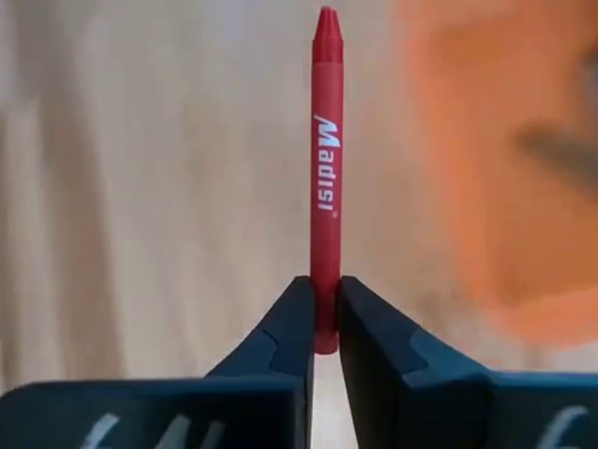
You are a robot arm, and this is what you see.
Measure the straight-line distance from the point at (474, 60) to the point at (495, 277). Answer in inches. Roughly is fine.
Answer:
5 inches
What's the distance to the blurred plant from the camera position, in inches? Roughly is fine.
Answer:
No blurred plant in view
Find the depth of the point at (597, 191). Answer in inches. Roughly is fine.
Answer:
8 inches
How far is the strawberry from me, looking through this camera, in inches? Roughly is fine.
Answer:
Not in view
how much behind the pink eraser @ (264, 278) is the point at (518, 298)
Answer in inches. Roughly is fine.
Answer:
Can't see any pink eraser
